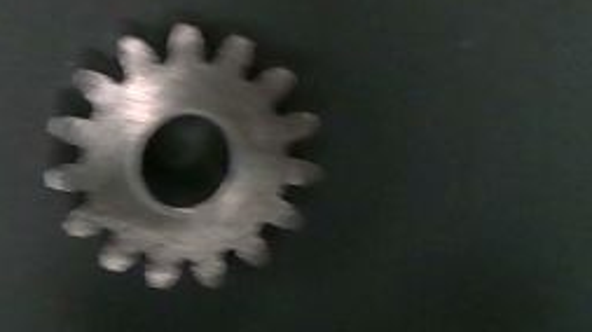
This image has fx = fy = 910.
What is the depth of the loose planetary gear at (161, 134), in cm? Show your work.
Real size ≈ 4.4 cm
Edges: (97, 70), (266, 239)
Apparent size = √((266 - 97)² + (239 - 70)²) = 239 px
Distance = focal length × real size / apparent size = 910 × 4.4 / 239 = 16.8 cm
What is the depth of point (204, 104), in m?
0.157
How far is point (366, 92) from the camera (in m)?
0.165
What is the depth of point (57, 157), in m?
0.161
